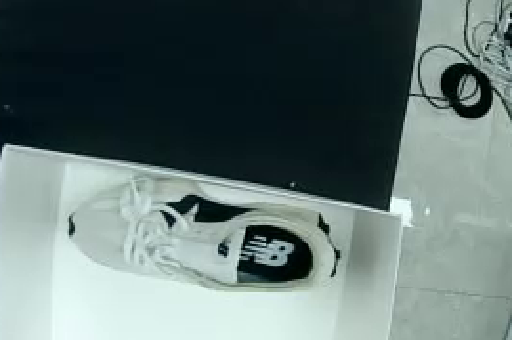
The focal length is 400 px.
1. Which side of the image should the sneaker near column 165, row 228 move toward to become horizontally centred?
right
2. is the sneaker more than 5 in across
Write 1 for yes and 0 for no.
0
